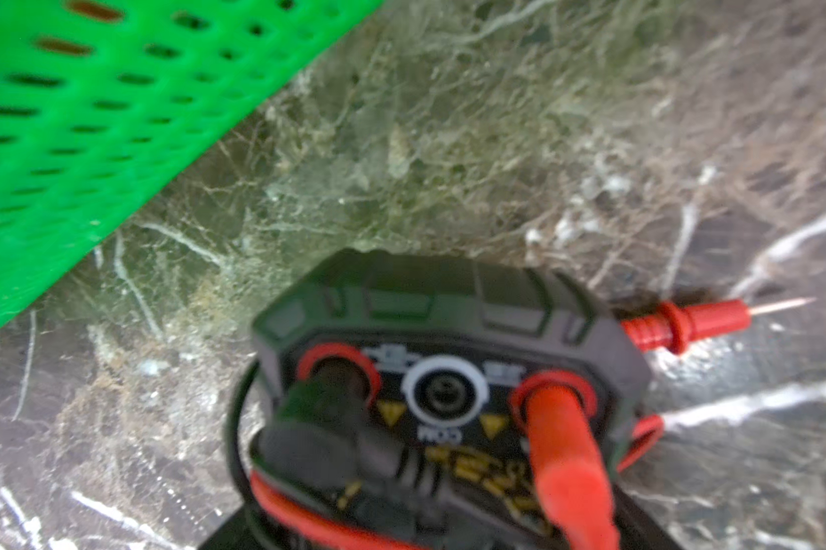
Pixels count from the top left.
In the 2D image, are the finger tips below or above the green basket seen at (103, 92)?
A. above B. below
B
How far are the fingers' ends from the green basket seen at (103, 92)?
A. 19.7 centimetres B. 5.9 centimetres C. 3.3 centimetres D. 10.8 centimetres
D
